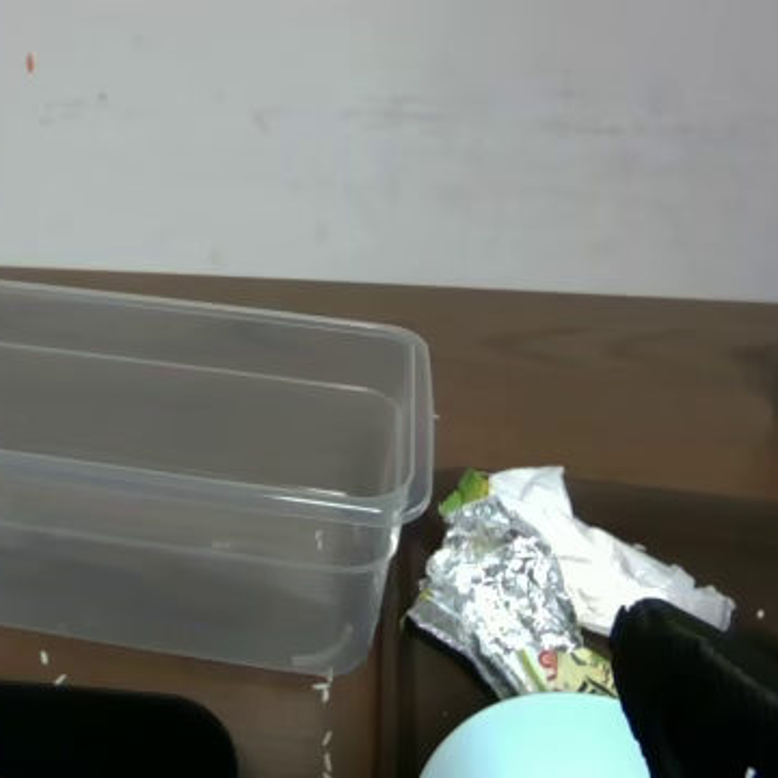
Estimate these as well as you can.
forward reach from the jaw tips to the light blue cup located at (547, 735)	78 millimeters.
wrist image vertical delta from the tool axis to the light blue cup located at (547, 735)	122 millimeters down.
